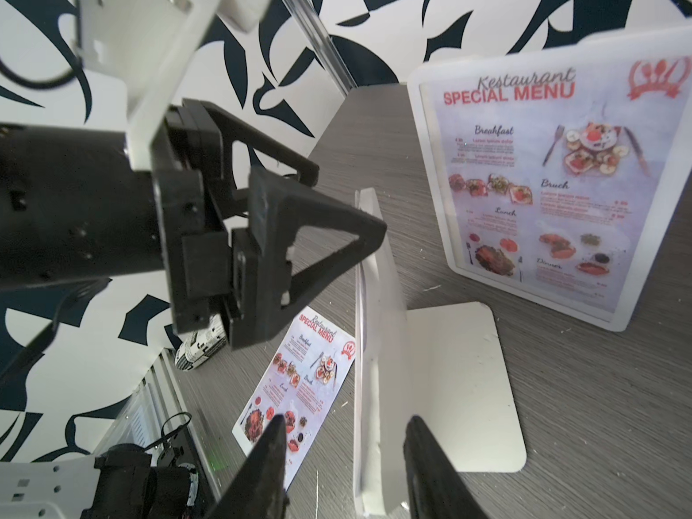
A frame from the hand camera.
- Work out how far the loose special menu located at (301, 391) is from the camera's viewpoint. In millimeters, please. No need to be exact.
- Its depth is about 419 millimeters.
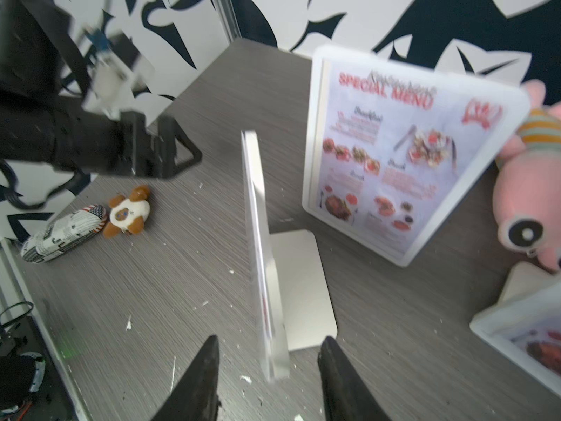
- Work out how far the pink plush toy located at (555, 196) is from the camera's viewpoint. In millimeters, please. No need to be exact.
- Its depth is about 252 millimeters.
